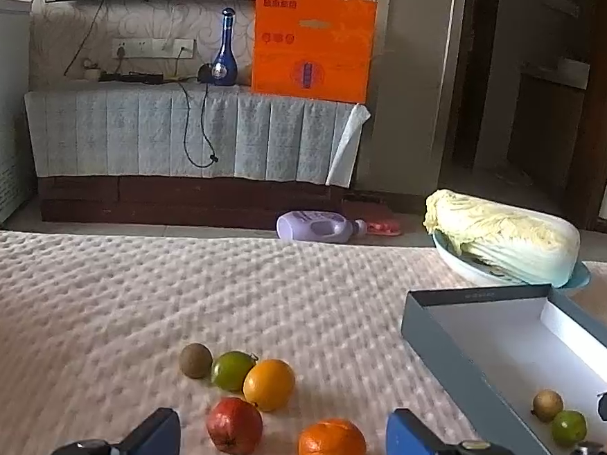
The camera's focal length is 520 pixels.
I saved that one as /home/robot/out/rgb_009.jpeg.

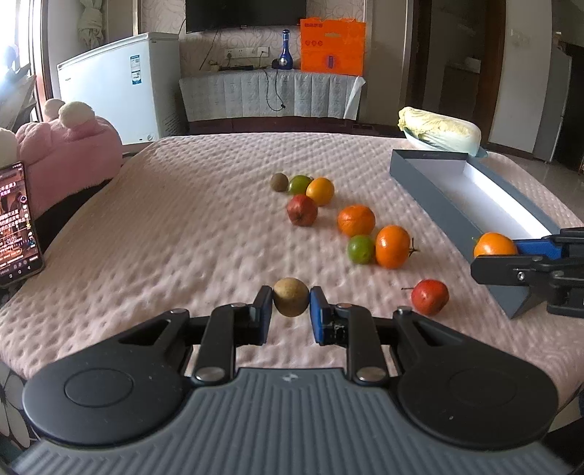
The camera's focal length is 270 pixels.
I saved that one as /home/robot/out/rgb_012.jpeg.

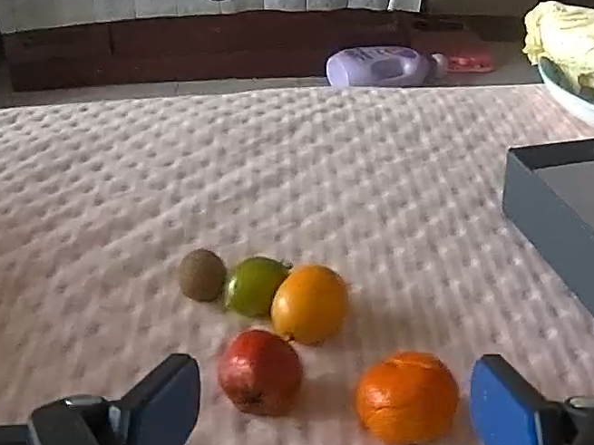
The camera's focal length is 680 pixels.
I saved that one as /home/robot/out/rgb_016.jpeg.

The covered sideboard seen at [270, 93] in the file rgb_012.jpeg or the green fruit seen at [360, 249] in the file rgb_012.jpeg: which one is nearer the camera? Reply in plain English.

Of the two, the covered sideboard seen at [270, 93] in the file rgb_012.jpeg and the green fruit seen at [360, 249] in the file rgb_012.jpeg, the one nearest the camera is the green fruit.

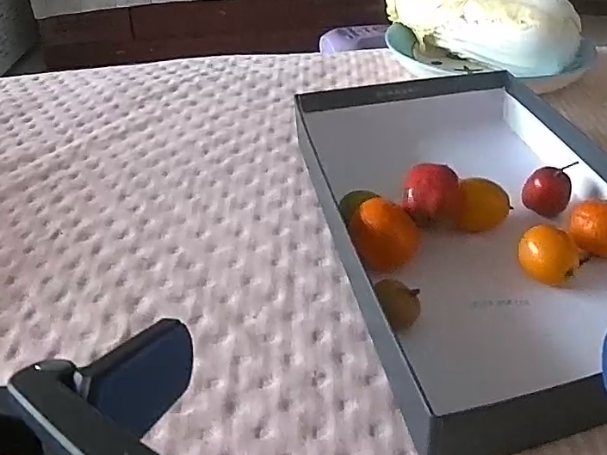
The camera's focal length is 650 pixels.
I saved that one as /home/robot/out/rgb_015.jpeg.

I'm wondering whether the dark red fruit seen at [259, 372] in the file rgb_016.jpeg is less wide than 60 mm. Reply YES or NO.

YES.

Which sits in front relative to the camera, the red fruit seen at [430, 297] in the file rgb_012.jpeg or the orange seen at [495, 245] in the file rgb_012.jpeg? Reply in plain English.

When the red fruit seen at [430, 297] in the file rgb_012.jpeg and the orange seen at [495, 245] in the file rgb_012.jpeg are compared by distance to the camera, the closer is the orange.

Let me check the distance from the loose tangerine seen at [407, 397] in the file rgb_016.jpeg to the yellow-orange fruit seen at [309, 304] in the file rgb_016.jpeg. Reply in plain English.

The 3D distance between the loose tangerine seen at [407, 397] in the file rgb_016.jpeg and the yellow-orange fruit seen at [309, 304] in the file rgb_016.jpeg comes to 71 mm.

